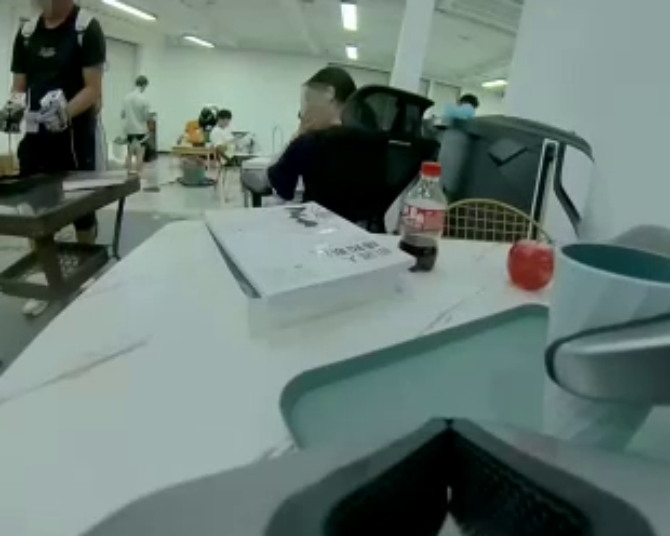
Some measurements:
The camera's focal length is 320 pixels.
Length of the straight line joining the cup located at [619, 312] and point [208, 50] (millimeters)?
6118 mm.
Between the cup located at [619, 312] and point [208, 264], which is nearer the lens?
The cup located at [619, 312].
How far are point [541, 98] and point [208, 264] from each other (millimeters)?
2238 mm.
